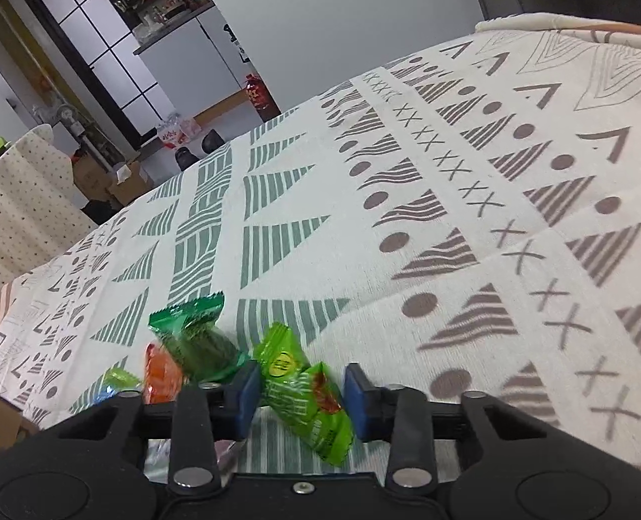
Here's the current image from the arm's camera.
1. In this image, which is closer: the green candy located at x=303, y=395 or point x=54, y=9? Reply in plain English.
The green candy located at x=303, y=395.
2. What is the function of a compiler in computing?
A compiler translates source code written in a programming language into another form, such as machine code.
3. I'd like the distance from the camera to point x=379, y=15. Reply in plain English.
The depth is 1.15 m.
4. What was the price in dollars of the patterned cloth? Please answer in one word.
Unknown
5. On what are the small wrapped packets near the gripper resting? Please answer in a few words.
On a patterned cloth
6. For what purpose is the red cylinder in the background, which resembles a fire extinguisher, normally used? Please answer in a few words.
Putting out fires
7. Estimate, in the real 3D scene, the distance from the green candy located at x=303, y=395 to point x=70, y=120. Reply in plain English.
They're about 3.25 m apart.
